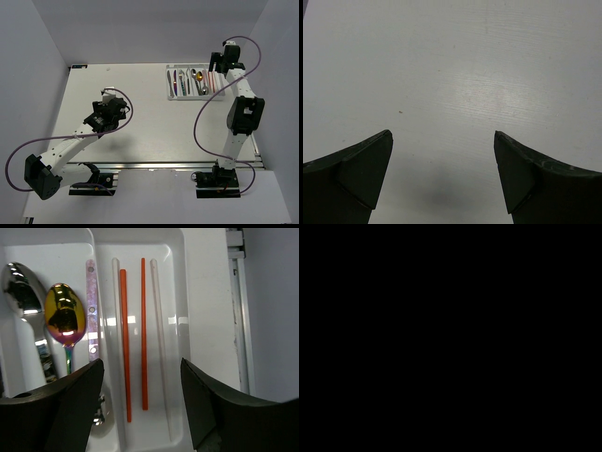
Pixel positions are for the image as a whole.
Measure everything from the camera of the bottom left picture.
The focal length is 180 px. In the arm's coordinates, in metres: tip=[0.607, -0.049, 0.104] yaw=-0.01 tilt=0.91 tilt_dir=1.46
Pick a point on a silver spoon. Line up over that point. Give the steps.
Silver spoon: at (21, 289)
Spot straight below the gripper: (136, 357)
Offset right in the picture ~ -0.119 m
Offset up in the picture ~ 0.069 m
Picture right, in the arm's axes = (cos(yaw), sin(yaw)) = (cos(-0.01), sin(-0.01)) = (1.000, -0.010)
Picture up, in the arm's axes = (-sin(yaw), cos(yaw)) = (0.010, 1.000)
Move = offset right * picture right + offset up * picture up = -0.119 * (1.000, -0.010) + 0.069 * (0.010, 1.000) = (-0.118, 0.070) m
New position = tip + move = (0.607, -0.049) + (-0.118, 0.070) = (0.489, 0.021) m
Distance to move = sqrt((-0.118)**2 + 0.070**2) = 0.137 m
Lined up before the move (within 0.02 m)? 0.137 >= 0.02, so no
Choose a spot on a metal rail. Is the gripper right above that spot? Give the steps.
Metal rail: at (238, 298)
Spot straight below the gripper: (136, 357)
Offset right in the picture ~ 0.154 m
Offset up in the picture ~ 0.088 m
Picture right, in the arm's axes = (cos(yaw), sin(yaw)) = (cos(-0.01), sin(-0.01)) = (1.000, -0.010)
Picture up, in the arm's axes = (-sin(yaw), cos(yaw)) = (0.010, 1.000)
Move = offset right * picture right + offset up * picture up = 0.154 * (1.000, -0.010) + 0.088 * (0.010, 1.000) = (0.155, 0.086) m
New position = tip + move = (0.607, -0.049) + (0.155, 0.086) = (0.762, 0.037) m
Distance to move = sqrt(0.155**2 + 0.086**2) = 0.177 m
Lined up (within 0.02 m)? 0.177 >= 0.02, so no
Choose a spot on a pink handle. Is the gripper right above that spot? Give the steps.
Pink handle: at (92, 307)
Spot straight below the gripper: (136, 357)
Offset right in the picture ~ -0.052 m
Offset up in the picture ~ 0.056 m
Picture right, in the arm's axes = (cos(yaw), sin(yaw)) = (cos(-0.01), sin(-0.01)) = (1.000, -0.010)
Picture up, in the arm's axes = (-sin(yaw), cos(yaw)) = (0.010, 1.000)
Move = offset right * picture right + offset up * picture up = -0.052 * (1.000, -0.010) + 0.056 * (0.010, 1.000) = (-0.051, 0.057) m
New position = tip + move = (0.607, -0.049) + (-0.051, 0.057) = (0.556, 0.008) m
Distance to move = sqrt((-0.051)**2 + 0.057**2) = 0.076 m
Lined up (within 0.02 m)? 0.076 >= 0.02, so no
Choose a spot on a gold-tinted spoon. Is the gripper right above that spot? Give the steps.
Gold-tinted spoon: at (66, 317)
Spot straight below the gripper: (136, 357)
Offset right in the picture ~ -0.074 m
Offset up in the picture ~ 0.042 m
Picture right, in the arm's axes = (cos(yaw), sin(yaw)) = (cos(-0.01), sin(-0.01)) = (1.000, -0.010)
Picture up, in the arm's axes = (-sin(yaw), cos(yaw)) = (0.010, 1.000)
Move = offset right * picture right + offset up * picture up = -0.074 * (1.000, -0.010) + 0.042 * (0.010, 1.000) = (-0.074, 0.043) m
New position = tip + move = (0.607, -0.049) + (-0.074, 0.043) = (0.533, -0.006) m
Distance to move = sqrt((-0.074)**2 + 0.043**2) = 0.086 m
Lined up (within 0.02 m)? 0.086 >= 0.02, so no
